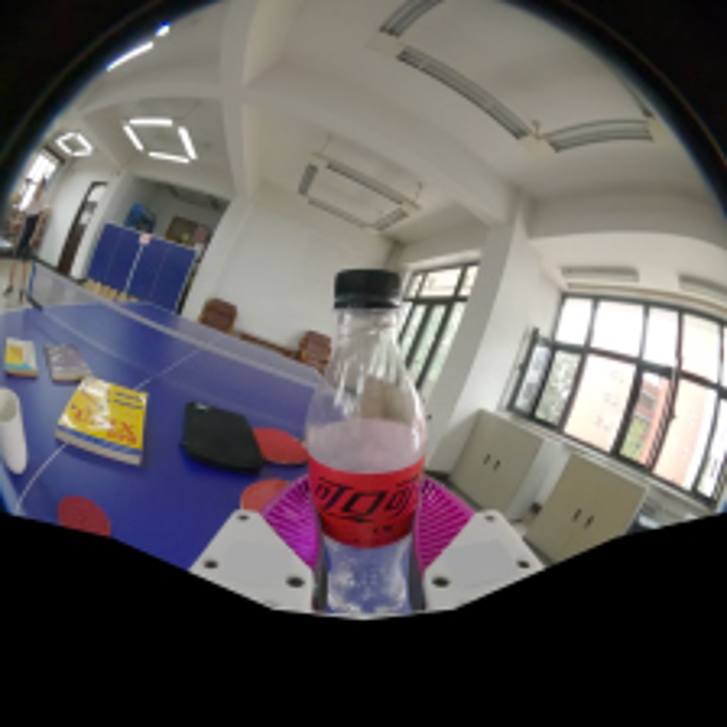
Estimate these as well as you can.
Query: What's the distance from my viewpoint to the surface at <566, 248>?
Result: The depth at the surface at <566, 248> is 246 cm.
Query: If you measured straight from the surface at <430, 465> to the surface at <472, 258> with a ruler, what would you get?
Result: The vector from the surface at <430, 465> to the surface at <472, 258> has a length of 327 cm.
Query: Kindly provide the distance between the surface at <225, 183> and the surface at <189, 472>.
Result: The distance separating the surface at <225, 183> and the surface at <189, 472> is roughly 660 cm.
